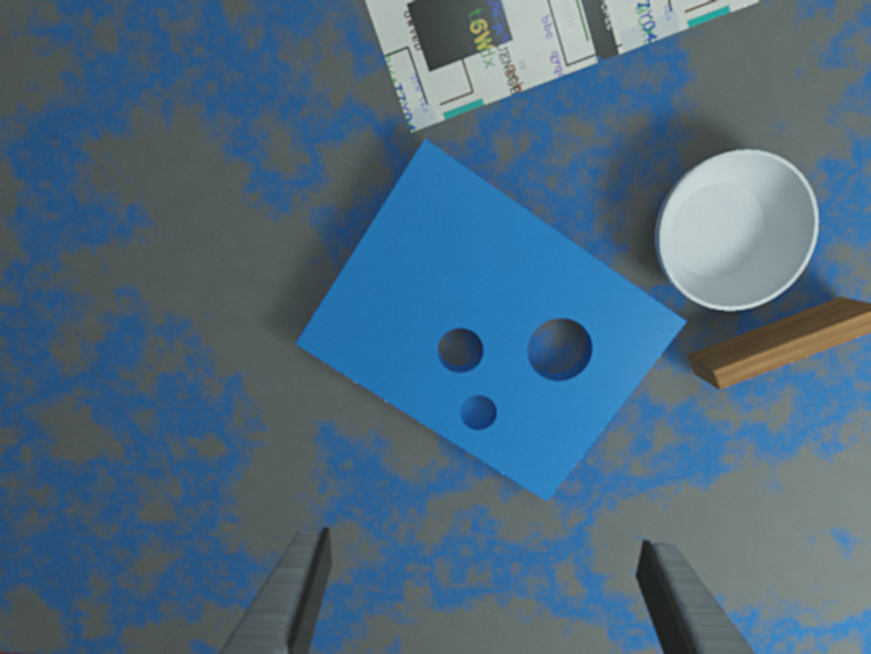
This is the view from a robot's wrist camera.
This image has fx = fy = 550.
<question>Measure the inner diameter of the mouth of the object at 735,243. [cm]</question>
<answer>8.9</answer>
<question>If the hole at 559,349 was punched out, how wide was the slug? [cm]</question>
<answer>4.2</answer>
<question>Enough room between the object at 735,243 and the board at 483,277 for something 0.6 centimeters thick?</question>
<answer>Yes</answer>
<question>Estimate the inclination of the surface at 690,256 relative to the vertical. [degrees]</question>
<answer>90</answer>
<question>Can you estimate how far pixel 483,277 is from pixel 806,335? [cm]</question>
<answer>19.7</answer>
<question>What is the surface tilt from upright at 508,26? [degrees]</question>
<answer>90</answer>
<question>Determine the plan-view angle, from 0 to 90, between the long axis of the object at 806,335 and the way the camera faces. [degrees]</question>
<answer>68</answer>
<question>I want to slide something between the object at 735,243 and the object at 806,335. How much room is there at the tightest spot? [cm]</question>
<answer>2.6</answer>
